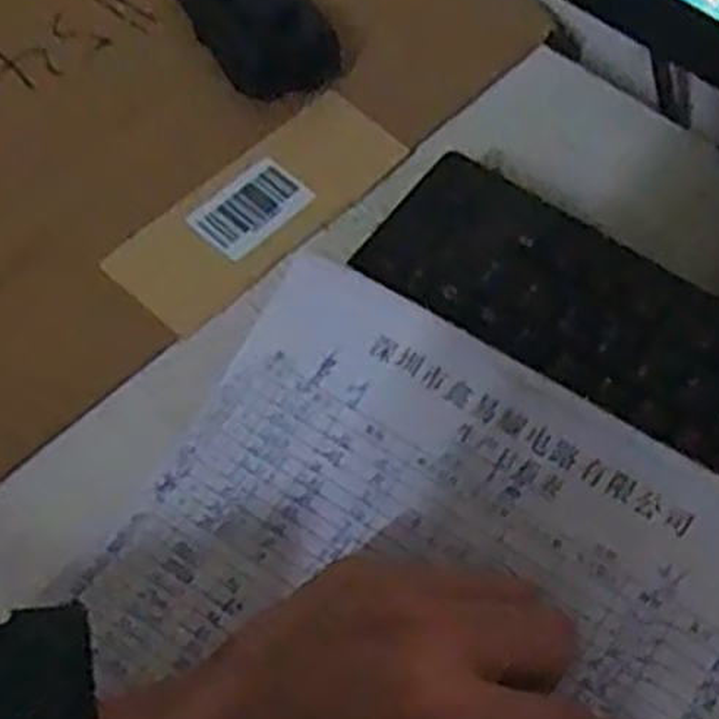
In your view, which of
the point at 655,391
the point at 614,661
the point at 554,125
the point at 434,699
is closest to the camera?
the point at 434,699

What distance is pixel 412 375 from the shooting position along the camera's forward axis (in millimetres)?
375

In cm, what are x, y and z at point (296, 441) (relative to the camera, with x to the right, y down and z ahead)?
(-2.3, 3.0, 38.2)

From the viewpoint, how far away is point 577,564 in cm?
34.0

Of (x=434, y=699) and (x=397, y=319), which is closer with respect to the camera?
(x=434, y=699)

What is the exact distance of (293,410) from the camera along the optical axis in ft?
1.265

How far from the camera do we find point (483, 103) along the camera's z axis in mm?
503

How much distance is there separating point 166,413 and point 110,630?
0.087 m

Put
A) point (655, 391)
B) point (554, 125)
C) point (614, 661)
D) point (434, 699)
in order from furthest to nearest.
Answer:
point (554, 125) → point (655, 391) → point (614, 661) → point (434, 699)

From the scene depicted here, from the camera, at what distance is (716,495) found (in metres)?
0.333

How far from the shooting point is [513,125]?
0.496 metres

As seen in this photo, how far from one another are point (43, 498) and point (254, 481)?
3.04 inches

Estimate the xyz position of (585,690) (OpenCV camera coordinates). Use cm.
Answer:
(7.5, 11.0, 33.0)

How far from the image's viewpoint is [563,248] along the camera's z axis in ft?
1.372

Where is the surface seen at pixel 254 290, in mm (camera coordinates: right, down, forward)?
(-42, -27, 435)

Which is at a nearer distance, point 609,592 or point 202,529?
point 609,592

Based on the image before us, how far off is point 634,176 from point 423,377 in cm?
17.4

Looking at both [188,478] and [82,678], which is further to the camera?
[188,478]

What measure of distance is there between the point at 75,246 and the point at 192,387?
8.7 centimetres

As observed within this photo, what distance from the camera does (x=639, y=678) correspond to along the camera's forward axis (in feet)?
1.071

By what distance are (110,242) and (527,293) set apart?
0.580 feet

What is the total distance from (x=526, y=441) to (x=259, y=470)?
0.323 feet

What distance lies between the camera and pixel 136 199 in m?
0.468
